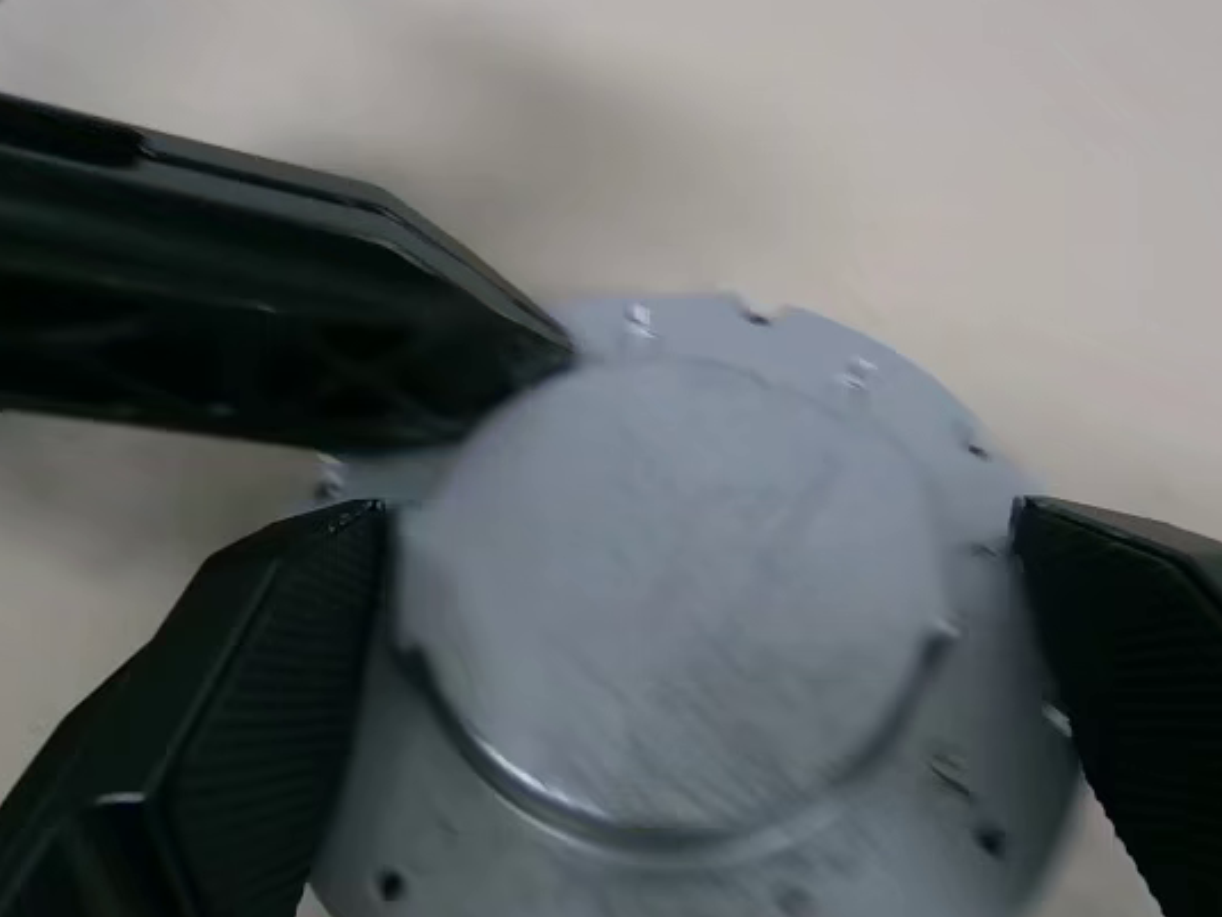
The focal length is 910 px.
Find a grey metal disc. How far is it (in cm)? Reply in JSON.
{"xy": [707, 683], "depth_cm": 8.4}
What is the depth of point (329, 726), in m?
0.081
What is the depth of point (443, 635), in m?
0.087
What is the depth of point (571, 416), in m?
0.102
